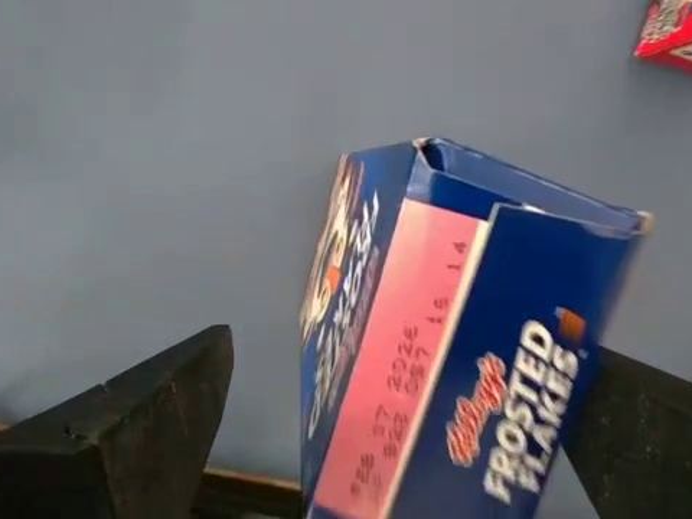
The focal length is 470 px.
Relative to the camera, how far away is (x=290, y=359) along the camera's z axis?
7.71 inches

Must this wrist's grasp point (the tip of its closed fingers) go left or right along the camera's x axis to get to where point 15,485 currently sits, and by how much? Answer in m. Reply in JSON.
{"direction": "left", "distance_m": 0.042}

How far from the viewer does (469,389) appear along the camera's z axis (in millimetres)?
74

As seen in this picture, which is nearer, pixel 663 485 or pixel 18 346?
pixel 663 485

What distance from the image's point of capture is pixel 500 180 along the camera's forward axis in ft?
0.231

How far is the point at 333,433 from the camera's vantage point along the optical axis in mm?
77

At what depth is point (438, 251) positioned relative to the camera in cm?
7.0

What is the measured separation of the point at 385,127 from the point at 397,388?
12.9cm

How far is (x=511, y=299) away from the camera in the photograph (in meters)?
0.071

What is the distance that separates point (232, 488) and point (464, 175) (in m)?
0.182

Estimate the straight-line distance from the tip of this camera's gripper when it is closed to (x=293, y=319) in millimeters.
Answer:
89

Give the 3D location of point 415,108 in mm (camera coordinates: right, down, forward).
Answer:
(27, -58, 181)

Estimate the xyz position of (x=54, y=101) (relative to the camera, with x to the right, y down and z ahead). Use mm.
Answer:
(-106, -57, 167)

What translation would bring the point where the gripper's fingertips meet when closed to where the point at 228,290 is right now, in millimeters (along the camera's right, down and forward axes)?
(-56, -8, 78)

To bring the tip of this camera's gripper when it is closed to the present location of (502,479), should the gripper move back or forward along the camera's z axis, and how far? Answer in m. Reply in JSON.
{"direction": "back", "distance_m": 0.033}

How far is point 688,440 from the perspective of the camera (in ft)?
0.210

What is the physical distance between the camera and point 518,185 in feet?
0.232

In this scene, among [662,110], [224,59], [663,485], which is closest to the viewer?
[663,485]

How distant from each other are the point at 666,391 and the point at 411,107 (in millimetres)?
137

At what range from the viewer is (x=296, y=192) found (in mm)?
182

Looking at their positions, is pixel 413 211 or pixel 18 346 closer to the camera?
pixel 413 211

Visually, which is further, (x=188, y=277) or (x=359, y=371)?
(x=188, y=277)

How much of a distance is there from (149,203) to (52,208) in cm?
3.6

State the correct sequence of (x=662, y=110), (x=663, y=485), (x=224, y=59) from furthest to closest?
(x=662, y=110) > (x=224, y=59) > (x=663, y=485)

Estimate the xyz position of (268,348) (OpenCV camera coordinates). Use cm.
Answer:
(-3.2, 3.7, 19.4)

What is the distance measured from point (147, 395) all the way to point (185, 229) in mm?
121

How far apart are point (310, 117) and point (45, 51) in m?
0.096
